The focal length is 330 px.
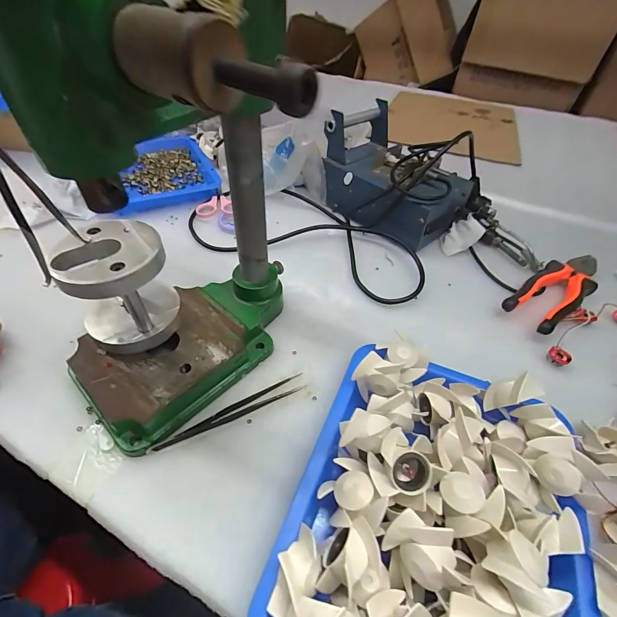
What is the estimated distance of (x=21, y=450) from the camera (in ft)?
0.814

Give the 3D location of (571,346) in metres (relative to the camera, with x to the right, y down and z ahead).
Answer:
(0.266, 0.038, 0.330)

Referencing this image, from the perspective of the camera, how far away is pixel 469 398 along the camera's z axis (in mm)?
257

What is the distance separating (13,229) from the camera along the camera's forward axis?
0.423 m

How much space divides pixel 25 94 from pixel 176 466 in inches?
9.28

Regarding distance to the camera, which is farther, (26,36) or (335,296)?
(335,296)

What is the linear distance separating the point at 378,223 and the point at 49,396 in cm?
39.8

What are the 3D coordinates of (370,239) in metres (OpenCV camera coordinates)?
(0.085, -0.094, 0.448)

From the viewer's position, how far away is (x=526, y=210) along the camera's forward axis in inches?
20.22

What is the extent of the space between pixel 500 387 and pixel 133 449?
0.282m

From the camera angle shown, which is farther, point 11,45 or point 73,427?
point 73,427

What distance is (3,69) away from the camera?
12.9 cm

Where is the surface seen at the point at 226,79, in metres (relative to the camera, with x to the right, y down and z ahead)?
(-0.026, -0.074, 0.106)

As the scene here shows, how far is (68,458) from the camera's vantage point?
0.806 ft

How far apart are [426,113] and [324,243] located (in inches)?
25.76

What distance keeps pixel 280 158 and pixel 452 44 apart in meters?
1.447

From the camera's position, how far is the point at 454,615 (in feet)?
0.521

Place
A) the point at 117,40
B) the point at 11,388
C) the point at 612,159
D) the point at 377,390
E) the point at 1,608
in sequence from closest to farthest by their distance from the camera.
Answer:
1. the point at 117,40
2. the point at 377,390
3. the point at 11,388
4. the point at 1,608
5. the point at 612,159

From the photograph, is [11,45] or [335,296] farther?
[335,296]

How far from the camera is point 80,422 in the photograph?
10.31 inches

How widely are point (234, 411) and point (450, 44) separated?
1.815 meters

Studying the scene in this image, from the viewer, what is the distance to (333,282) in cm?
38.6

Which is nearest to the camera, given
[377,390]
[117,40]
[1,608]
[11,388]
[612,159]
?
[117,40]
